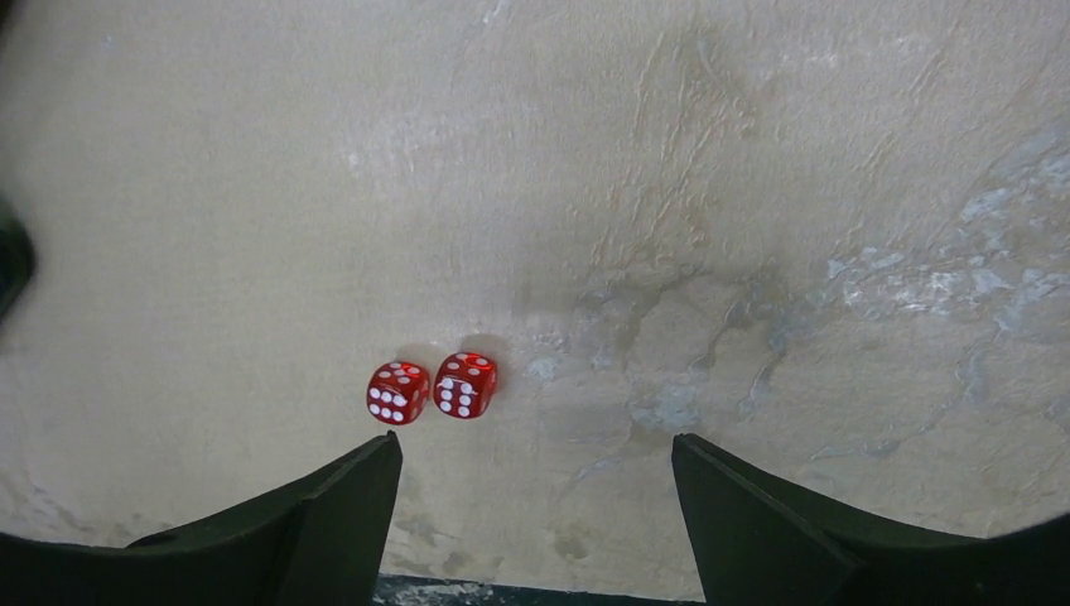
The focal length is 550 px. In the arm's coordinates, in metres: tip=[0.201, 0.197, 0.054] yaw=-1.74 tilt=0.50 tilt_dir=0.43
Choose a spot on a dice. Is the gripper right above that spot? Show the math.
Dice: at (466, 379)
Where the gripper would land: (578, 368)
Gap right in the picture ~ -0.035 m
Gap up in the picture ~ -0.001 m
Picture right, in the arm's axes = (cos(yaw), sin(yaw)) = (cos(-1.74), sin(-1.74)) = (-0.168, -0.986)
Picture up, in the arm's axes = (-sin(yaw), cos(yaw)) = (0.986, -0.168)
Move = gap right * picture right + gap up * picture up = -0.035 * (-0.168, -0.986) + (-0.001) * (0.986, -0.168) = (0.005, 0.035) m
New position = tip + move = (0.201, 0.197) + (0.005, 0.035) = (0.206, 0.232) m
Length of the move = sqrt(0.005**2 + 0.035**2) = 0.035 m
Lined up (within 0.02 m)? 0.035 >= 0.02, so no
